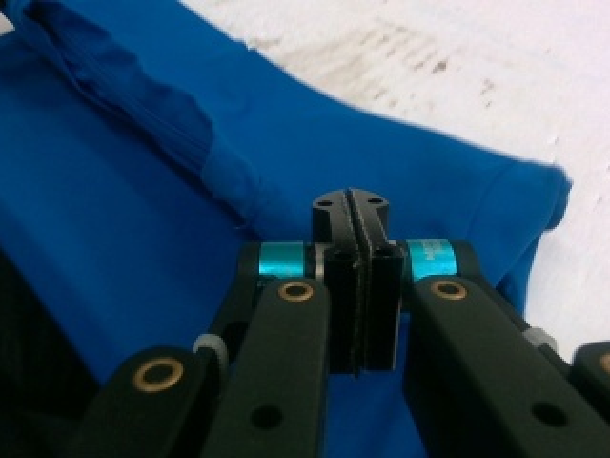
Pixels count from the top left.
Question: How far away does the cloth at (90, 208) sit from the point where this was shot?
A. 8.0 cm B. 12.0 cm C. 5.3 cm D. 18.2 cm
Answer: D

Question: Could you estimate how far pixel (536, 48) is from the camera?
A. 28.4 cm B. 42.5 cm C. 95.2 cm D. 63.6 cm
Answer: A

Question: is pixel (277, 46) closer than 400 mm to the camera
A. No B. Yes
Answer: B

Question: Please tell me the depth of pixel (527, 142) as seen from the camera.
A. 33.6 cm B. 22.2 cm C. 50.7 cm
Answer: B

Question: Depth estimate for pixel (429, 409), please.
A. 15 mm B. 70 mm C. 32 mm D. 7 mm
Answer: B

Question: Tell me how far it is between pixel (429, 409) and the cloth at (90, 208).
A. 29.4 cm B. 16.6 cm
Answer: B

